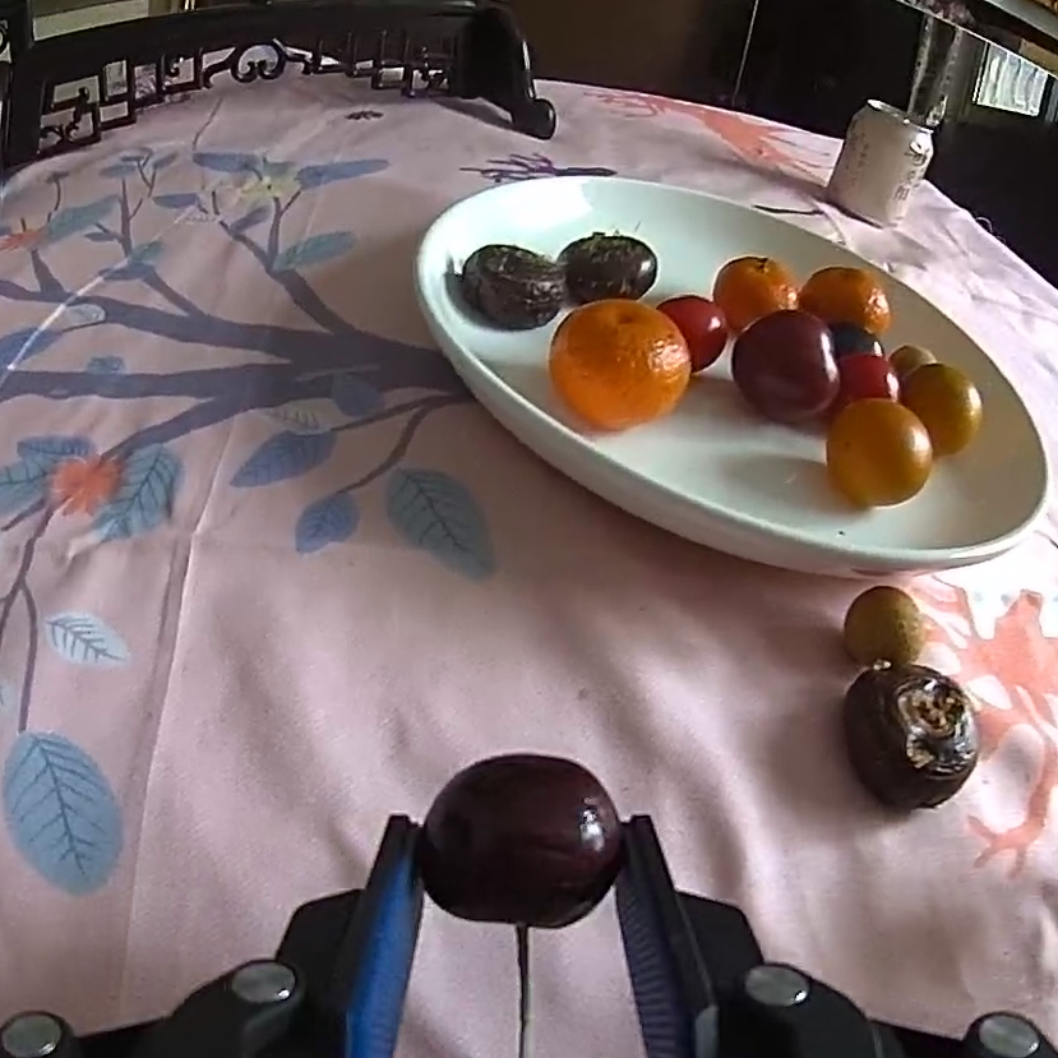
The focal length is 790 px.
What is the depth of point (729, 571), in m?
0.228
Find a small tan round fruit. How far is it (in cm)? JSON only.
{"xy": [881, 629], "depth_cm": 20.2}
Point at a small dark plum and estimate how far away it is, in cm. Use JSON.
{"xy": [518, 842], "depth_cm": 10.8}
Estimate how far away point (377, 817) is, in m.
0.166
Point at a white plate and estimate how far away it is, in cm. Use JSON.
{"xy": [731, 480], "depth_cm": 24.5}
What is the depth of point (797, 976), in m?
0.078
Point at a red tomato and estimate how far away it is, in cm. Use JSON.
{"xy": [696, 318], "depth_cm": 26.2}
